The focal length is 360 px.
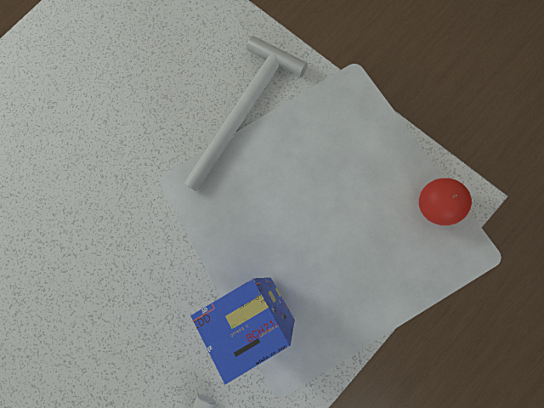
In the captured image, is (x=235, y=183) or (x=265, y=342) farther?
(x=235, y=183)

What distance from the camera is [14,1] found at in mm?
1509

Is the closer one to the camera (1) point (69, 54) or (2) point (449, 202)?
(2) point (449, 202)

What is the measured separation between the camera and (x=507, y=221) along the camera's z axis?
1.169 meters

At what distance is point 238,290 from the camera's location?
1.191 ft

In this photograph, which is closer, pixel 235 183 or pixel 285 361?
pixel 285 361

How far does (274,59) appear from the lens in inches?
24.25

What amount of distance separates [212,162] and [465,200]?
38.8cm

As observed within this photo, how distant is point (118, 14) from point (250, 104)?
0.337 metres

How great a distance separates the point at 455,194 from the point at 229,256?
0.351 meters

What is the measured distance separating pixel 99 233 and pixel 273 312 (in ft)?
1.270

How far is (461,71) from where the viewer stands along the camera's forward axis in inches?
50.53

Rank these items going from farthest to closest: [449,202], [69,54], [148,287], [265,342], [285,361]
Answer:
[69,54], [148,287], [285,361], [449,202], [265,342]

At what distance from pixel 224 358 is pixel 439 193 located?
367 millimetres

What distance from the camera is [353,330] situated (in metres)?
0.543

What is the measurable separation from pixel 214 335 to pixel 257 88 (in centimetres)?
41.5

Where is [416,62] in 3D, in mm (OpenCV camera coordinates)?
(525, -516, 1305)

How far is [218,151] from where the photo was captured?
0.597 m

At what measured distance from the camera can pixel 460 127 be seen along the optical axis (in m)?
1.244

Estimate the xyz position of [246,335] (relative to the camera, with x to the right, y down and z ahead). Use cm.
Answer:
(-2.5, 13.0, 35.4)

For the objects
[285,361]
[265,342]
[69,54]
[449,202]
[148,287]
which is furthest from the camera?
[69,54]

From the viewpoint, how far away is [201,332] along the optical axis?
0.358 meters

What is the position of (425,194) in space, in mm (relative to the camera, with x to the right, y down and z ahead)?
(226, -14, 528)
